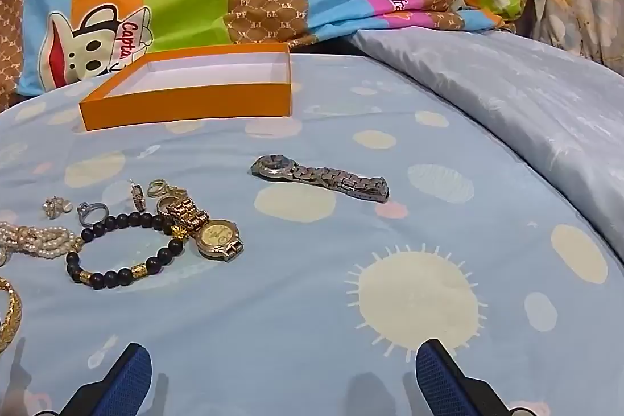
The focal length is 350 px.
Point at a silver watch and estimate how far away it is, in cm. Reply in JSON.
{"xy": [319, 177], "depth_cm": 22.1}
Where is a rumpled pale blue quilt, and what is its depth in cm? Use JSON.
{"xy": [567, 126], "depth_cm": 26.4}
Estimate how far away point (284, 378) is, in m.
0.131
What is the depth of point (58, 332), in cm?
14.2
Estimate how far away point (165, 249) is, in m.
0.174
